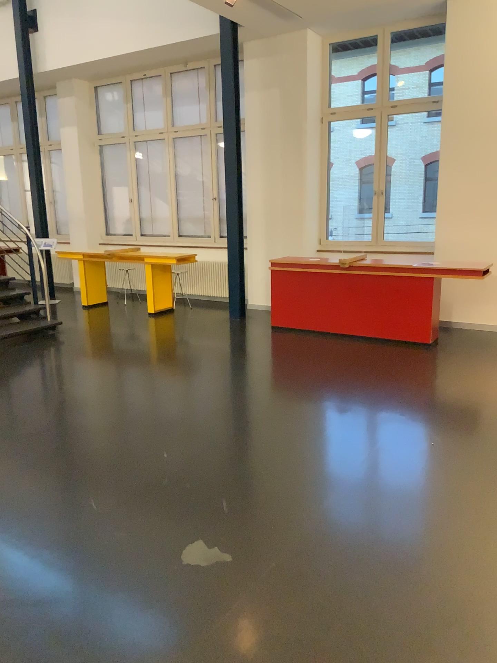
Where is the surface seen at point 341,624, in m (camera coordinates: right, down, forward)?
(0.36, 1.13, 2.08)

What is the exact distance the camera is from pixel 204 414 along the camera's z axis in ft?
13.9

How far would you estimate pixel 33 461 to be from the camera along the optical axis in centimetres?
348

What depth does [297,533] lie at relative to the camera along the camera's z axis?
8.75 ft

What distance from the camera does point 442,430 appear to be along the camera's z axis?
3797 millimetres

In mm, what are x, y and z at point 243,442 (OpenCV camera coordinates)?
(-28, 801, 3719)

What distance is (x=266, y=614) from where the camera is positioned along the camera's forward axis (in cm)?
214

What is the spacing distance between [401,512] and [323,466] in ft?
2.09

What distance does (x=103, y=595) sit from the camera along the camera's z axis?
2254mm

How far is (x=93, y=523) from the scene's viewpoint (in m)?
2.78

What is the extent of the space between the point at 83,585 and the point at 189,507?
722 mm

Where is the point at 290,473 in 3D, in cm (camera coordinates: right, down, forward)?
(25, 89, 327)

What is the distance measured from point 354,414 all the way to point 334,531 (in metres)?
1.56

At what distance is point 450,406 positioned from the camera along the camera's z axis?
420 cm

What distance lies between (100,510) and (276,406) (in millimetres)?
1815

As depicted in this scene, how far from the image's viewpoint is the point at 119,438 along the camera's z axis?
150 inches

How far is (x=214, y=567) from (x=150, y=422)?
1786 mm
